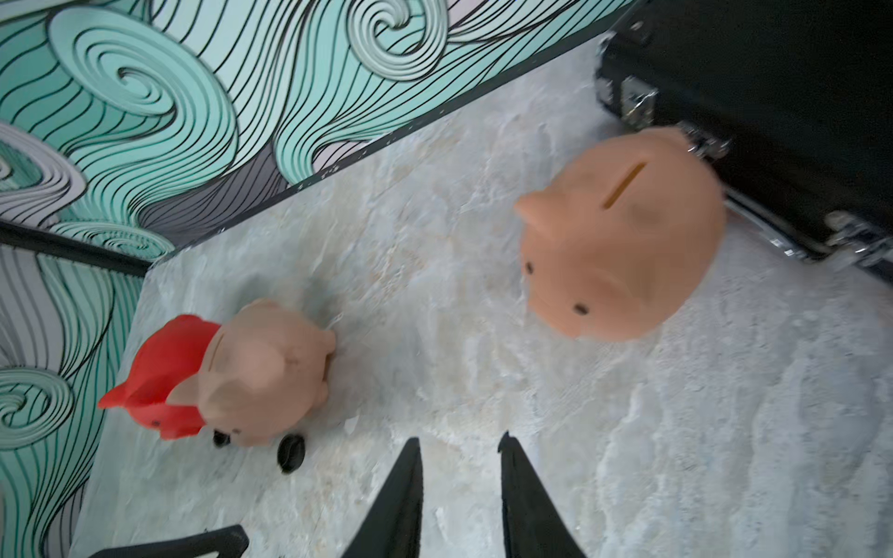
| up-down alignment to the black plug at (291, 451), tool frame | Down 21.2 cm |
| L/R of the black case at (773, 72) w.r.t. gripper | Right |
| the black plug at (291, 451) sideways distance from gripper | Left 17.3 cm |
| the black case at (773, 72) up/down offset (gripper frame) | Up 10.6 cm |
